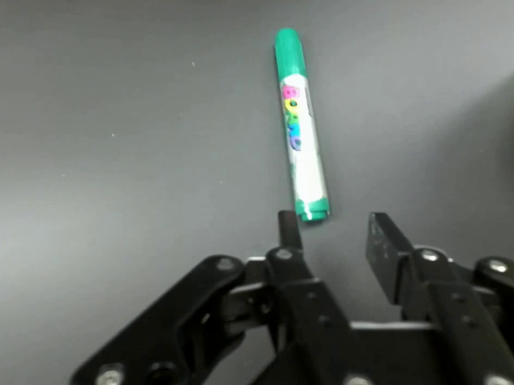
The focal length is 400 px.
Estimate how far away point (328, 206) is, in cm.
23.9
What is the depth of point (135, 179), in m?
0.26
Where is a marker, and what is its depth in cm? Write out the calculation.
Position in the image: (312, 210)
Edges: (286, 28), (314, 220)
Span in the image = √((314 − 286)² + (220 − 28)²) = 194 px
Actual span ≈ 12.2 cm
Depth = focal length × actual span ÷ span in the image = 400 × 12.2 ÷ 194 = 25.2 cm
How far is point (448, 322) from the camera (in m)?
0.09
